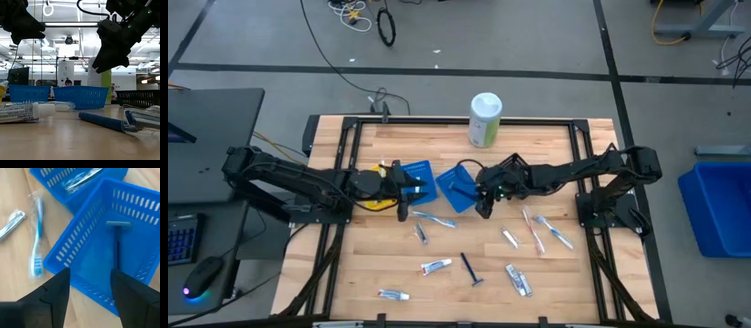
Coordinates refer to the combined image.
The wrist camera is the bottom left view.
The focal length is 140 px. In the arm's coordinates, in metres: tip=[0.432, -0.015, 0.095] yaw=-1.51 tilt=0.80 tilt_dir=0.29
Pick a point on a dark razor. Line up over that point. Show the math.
Dark razor: pixel (117, 238)
Where the gripper would land: (104, 290)
Gap right in the image ≈ 0.026 m
Gap up in the image ≈ 0.074 m
Image right, in the arm's axes = (cos(yaw), sin(yaw)) = (cos(-1.51), sin(-1.51)) = (0.061, -0.998)
Image up, in the arm's axes = (-sin(yaw), cos(yaw)) = (0.998, 0.061)
Move = gap right × image right + gap up × image up = 0.026 × (0.061, -0.998) + 0.074 × (0.998, 0.061) = (0.075, -0.021) m
New position = tip + move = (0.432, -0.015) + (0.075, -0.021) = (0.507, -0.036) m
Distance to move = √(0.075² + (-0.021)²) = 0.078 m
Already lined up (within 0.02 m)? 0.078 ≥ 0.02, so no
